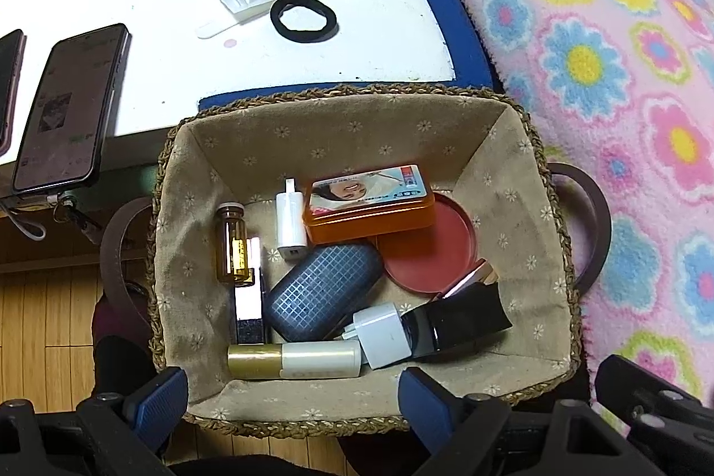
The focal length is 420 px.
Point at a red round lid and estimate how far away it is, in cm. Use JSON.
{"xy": [439, 252], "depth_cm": 29.6}
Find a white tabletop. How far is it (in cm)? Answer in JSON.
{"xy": [157, 48], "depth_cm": 30.0}
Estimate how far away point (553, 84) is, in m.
0.226
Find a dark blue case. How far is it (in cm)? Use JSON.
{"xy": [321, 292], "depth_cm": 27.2}
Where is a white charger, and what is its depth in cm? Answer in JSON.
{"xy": [379, 334], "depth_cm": 25.9}
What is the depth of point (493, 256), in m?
0.275
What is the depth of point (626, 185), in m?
0.189
